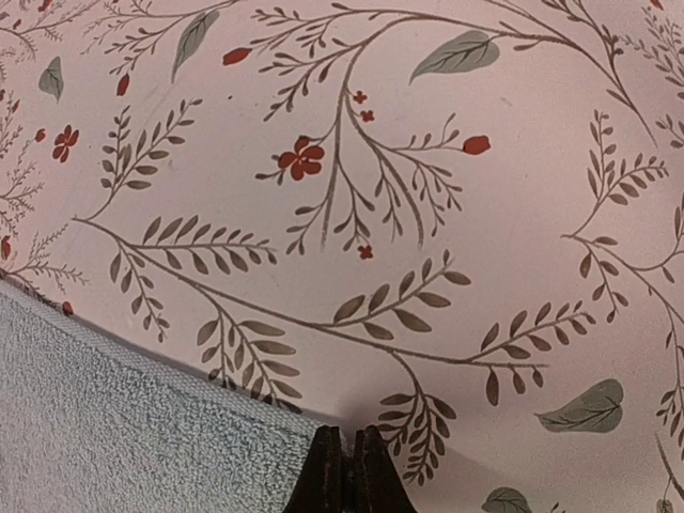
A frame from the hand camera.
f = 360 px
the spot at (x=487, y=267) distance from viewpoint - 94 mm
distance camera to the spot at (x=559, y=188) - 93 mm
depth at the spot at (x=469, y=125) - 97 mm
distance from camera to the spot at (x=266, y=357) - 100 mm
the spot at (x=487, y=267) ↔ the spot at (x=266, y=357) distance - 67 mm
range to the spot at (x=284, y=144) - 104 mm
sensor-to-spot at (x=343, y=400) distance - 97 mm
